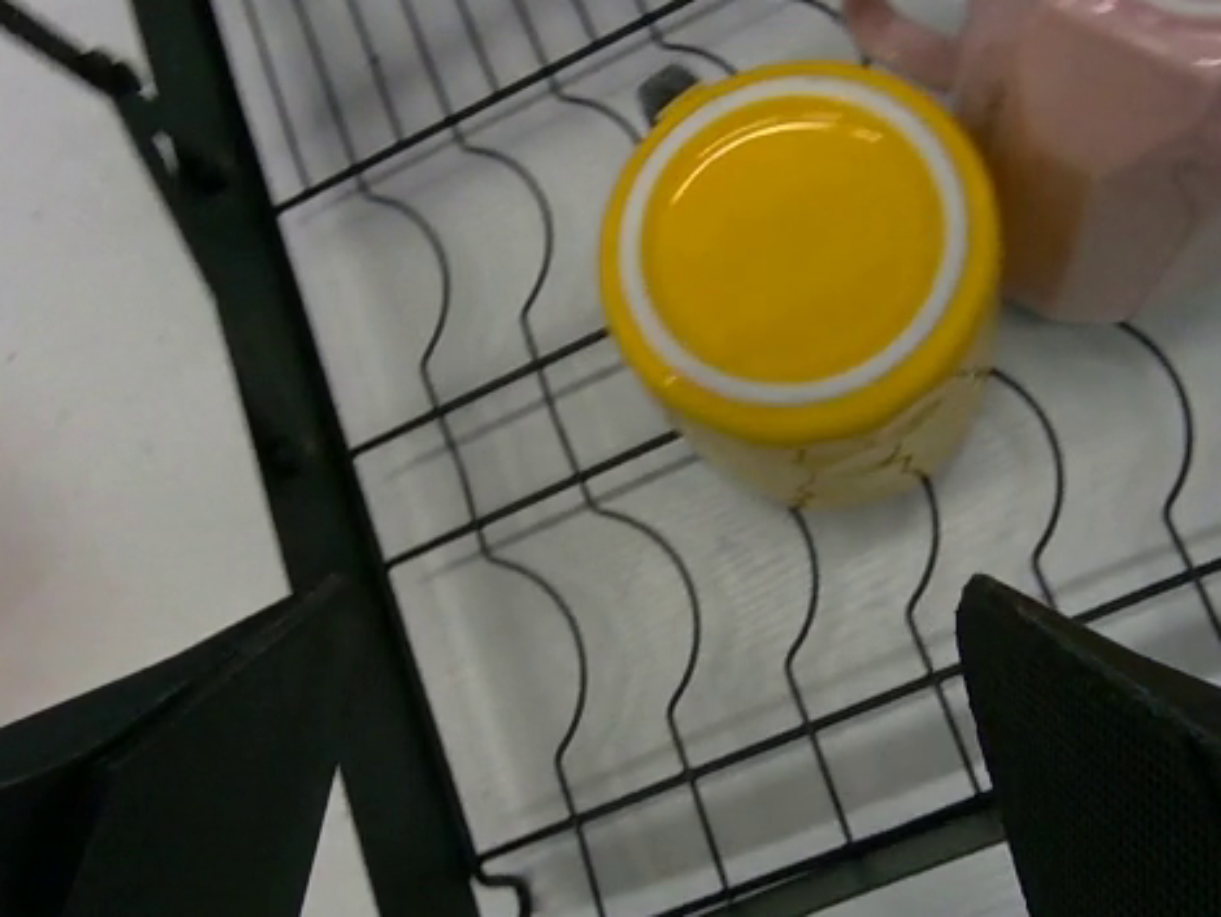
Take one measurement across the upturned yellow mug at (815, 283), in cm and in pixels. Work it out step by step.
Actual size ≈ 7.9 cm
Edge pixels: (601, 283), (998, 283)
Size in pixels = 998 − 601 = 397 px
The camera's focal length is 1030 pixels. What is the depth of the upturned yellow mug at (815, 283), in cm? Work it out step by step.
Depth = focal length × actual size / size in pixels = 1030 × 7.9 / 397 = 20.5 cm
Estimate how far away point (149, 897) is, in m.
0.090
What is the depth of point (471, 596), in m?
0.323
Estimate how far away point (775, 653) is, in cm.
29.1
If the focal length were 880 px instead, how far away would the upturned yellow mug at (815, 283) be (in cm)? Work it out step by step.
Depth = focal length × actual size / size in pixels = 880 × 7.9 / 397 = 17.5 cm
